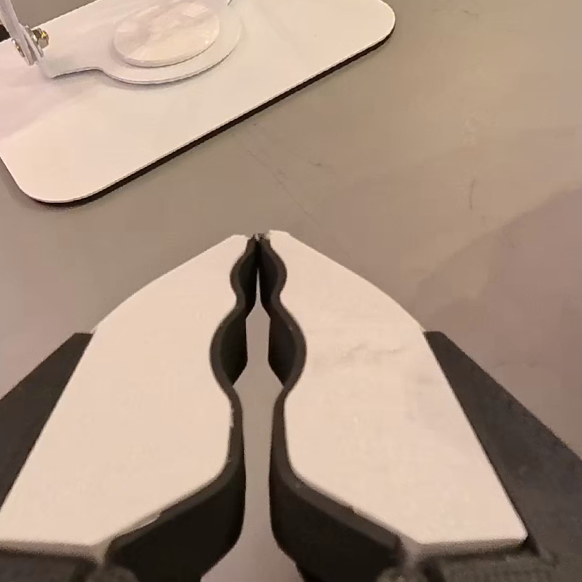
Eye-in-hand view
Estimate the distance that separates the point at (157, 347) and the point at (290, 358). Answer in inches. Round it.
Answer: 1in.
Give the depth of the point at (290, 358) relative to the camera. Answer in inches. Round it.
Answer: 4in.
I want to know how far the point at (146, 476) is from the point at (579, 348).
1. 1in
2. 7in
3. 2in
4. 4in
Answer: 2.
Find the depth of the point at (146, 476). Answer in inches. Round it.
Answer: 3in.
